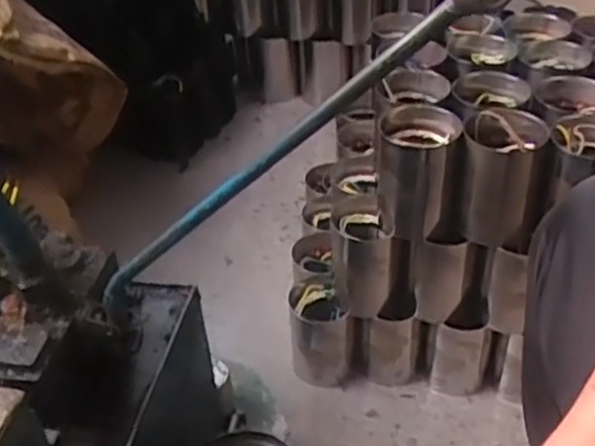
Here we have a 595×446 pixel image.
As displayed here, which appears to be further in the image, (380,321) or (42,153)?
(42,153)

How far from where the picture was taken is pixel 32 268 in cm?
60.9

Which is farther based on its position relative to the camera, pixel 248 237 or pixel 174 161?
pixel 174 161

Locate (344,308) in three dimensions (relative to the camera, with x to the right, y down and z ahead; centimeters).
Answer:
(6.3, 11.4, 95.1)

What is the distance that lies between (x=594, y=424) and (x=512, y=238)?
49.5 centimetres

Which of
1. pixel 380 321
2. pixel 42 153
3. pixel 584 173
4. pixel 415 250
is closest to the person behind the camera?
pixel 584 173

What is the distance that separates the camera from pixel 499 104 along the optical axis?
883mm

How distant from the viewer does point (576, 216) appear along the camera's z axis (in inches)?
19.92

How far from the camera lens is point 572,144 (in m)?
0.778

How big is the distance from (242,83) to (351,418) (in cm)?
93.4

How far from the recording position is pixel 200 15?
5.196 ft

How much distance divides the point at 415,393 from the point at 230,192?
594mm

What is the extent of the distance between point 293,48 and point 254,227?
0.519m

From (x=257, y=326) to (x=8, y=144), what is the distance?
47.1 centimetres

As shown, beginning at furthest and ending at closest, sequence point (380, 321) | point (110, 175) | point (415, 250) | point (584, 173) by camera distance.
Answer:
point (110, 175), point (380, 321), point (415, 250), point (584, 173)

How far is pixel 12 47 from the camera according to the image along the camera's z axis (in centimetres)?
94.4

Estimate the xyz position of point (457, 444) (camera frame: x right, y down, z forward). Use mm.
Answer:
(204, 283, 911)

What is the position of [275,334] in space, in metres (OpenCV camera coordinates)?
(-0.032, 0.170, 1.092)

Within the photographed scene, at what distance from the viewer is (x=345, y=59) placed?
157.4cm

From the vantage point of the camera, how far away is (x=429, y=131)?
2.728ft

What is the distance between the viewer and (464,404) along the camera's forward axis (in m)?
0.963

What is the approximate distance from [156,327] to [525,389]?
1.234 ft
